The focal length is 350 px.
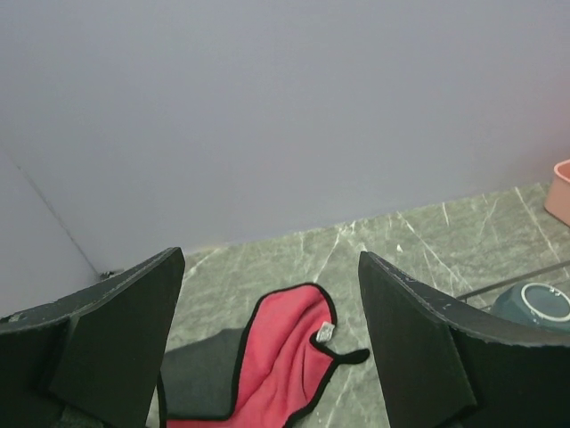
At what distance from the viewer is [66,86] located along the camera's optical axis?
0.452m

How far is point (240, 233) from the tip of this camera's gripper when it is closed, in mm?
517

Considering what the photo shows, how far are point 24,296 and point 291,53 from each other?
488 mm

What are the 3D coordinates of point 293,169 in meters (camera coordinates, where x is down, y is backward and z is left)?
(-0.078, -0.588, -0.016)

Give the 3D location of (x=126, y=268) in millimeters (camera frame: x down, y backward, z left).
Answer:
(102, -676, 307)

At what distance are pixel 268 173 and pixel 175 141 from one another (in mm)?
157

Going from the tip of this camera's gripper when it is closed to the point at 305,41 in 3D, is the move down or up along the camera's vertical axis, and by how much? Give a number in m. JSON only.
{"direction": "up", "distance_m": 0.249}

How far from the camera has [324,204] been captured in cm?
64.4

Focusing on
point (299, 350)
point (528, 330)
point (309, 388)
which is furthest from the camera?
point (299, 350)

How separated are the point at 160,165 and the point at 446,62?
0.457 metres

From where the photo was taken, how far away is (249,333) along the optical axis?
1.651 ft

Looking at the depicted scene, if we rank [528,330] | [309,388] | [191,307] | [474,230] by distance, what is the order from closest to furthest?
[528,330] → [309,388] → [191,307] → [474,230]

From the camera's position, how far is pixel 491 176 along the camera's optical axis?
659 mm

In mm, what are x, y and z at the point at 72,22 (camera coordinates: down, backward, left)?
(-229, -408, 250)

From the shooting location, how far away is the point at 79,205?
1.879 feet

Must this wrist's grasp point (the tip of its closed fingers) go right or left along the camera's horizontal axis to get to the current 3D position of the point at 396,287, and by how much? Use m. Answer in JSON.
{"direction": "right", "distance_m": 0.038}

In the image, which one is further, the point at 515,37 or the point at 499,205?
the point at 499,205

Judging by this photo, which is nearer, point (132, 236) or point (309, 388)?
point (309, 388)

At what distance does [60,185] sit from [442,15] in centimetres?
61.2

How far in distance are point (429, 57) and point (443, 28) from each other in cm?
3.9

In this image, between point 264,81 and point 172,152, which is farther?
point 172,152

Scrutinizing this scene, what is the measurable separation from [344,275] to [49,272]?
1.518 ft

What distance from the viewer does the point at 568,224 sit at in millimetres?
589

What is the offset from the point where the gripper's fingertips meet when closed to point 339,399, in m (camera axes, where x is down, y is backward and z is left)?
(0.214, -0.291, -0.077)

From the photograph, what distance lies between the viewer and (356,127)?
55.3cm

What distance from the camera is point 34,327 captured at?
0.217 ft

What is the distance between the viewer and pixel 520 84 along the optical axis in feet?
1.780
